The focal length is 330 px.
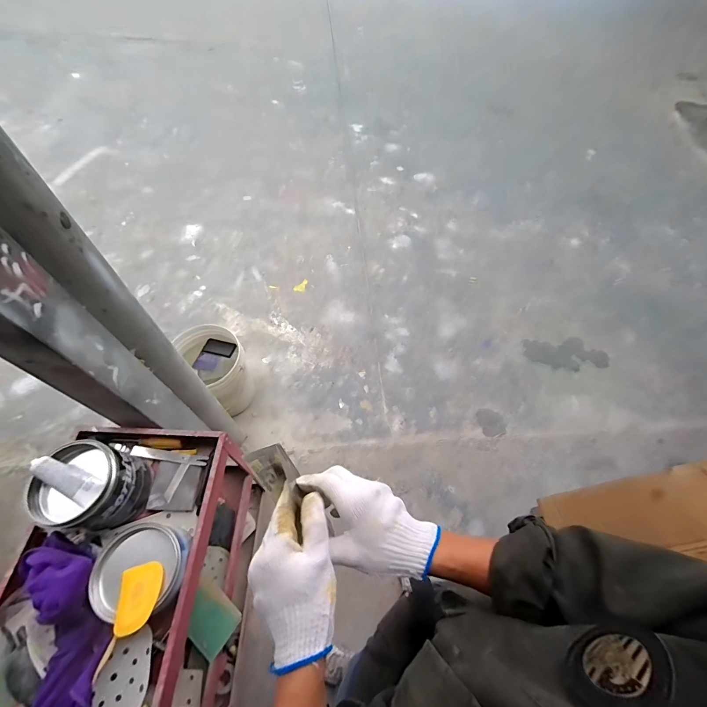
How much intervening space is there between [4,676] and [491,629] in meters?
0.769

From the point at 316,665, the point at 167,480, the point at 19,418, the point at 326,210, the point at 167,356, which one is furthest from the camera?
the point at 326,210

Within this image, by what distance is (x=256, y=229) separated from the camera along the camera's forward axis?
2163 millimetres

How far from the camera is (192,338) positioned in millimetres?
1403

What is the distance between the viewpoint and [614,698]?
21.5 centimetres

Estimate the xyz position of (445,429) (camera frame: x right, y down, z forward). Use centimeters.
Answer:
(43.6, 36.3, 157.5)

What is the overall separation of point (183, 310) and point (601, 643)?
2.021 metres

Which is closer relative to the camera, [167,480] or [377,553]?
[377,553]

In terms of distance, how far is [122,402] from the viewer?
2.281ft

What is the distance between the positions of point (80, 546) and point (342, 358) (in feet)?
4.042

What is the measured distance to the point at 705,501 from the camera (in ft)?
2.741

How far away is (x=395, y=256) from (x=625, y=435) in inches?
58.45

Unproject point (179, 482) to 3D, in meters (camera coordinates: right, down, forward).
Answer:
(-0.397, 0.294, 0.756)

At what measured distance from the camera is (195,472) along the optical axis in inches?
30.14

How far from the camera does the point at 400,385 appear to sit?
165.9 cm

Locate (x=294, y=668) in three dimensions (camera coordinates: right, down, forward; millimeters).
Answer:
(-50, 271, 284)

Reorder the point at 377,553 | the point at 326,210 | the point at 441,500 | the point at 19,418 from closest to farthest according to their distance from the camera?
the point at 377,553 → the point at 441,500 → the point at 19,418 → the point at 326,210

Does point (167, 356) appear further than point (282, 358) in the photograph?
No

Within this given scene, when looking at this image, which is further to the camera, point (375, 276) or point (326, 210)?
point (326, 210)

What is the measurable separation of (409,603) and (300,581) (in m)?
0.212

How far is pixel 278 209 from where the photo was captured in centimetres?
223.4

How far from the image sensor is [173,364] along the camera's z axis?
0.874 metres

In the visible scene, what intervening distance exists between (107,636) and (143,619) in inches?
2.95
